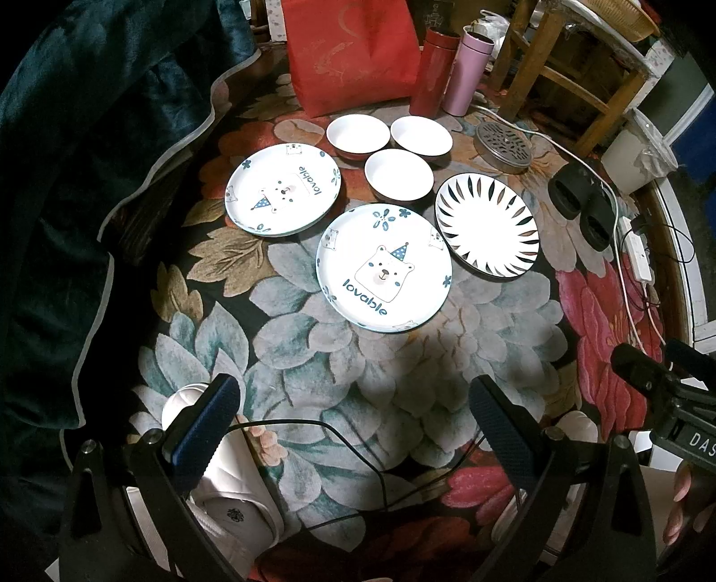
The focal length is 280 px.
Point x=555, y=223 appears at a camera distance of 0.448 m.
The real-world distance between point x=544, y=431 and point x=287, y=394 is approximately 0.326 m.
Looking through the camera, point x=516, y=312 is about 0.390 m away.
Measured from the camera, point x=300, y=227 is 0.367 m away.
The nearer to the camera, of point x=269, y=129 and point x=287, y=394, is point x=287, y=394.
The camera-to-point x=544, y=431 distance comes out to 0.067 m.
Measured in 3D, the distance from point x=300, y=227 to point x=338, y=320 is 0.138 m.
